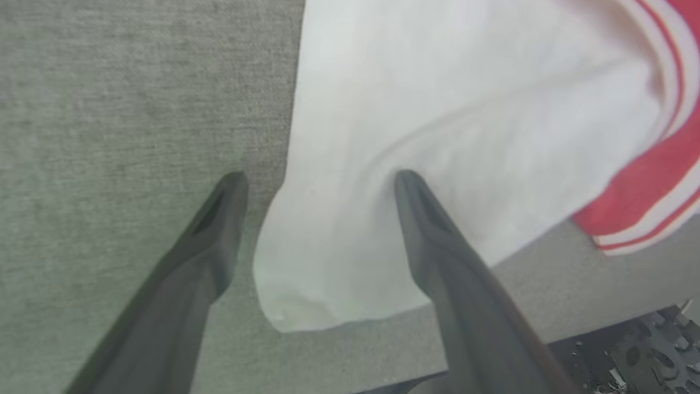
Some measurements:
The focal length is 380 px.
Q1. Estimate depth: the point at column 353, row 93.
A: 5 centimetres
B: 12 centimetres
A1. B

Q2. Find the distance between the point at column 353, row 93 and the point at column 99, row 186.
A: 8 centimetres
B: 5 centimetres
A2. A

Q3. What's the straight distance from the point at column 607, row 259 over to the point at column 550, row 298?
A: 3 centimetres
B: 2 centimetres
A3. A

